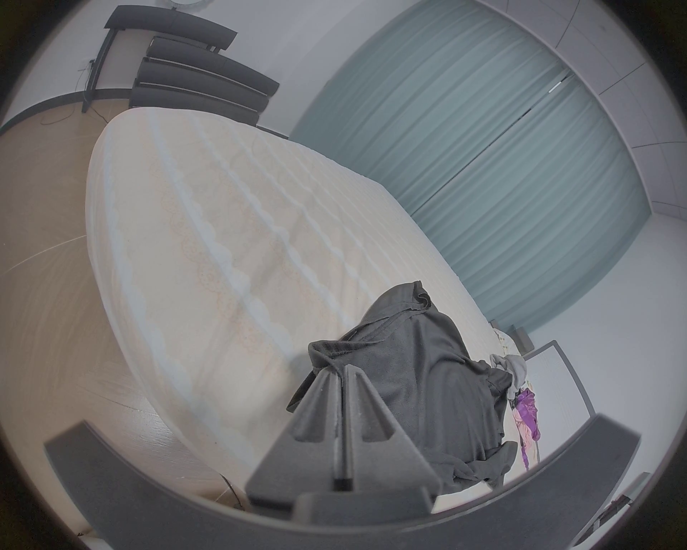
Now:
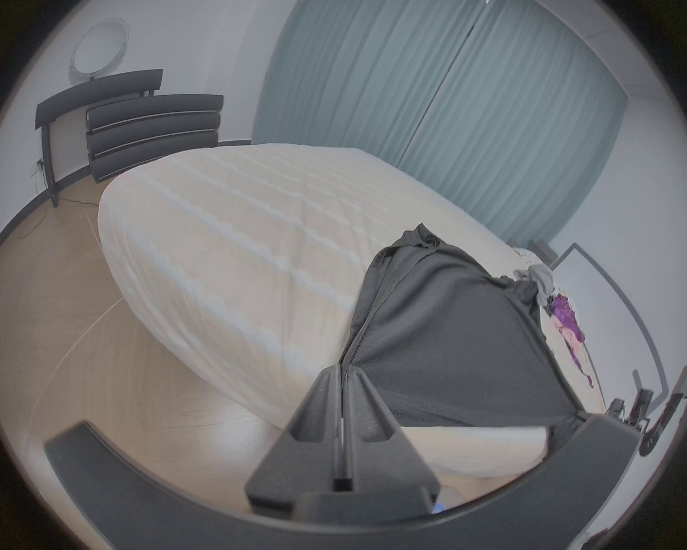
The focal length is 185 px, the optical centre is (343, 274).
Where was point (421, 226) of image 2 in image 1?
[418, 283]
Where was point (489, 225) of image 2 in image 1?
[477, 298]
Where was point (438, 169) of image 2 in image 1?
[448, 231]
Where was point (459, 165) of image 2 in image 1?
[469, 235]
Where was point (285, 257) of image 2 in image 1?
[246, 275]
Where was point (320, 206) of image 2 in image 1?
[318, 226]
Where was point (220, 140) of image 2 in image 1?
[259, 124]
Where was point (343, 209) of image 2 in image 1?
[342, 239]
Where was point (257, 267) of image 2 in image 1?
[204, 275]
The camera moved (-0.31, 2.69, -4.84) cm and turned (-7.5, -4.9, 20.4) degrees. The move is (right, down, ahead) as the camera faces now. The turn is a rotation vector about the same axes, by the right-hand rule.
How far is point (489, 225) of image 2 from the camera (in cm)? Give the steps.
In image 1: (477, 298)
Lens distortion: too large to triangulate
Depth: about 141.3 cm
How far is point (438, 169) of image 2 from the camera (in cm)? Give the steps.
In image 1: (448, 231)
Lens distortion: too large to triangulate
Depth: about 134.1 cm
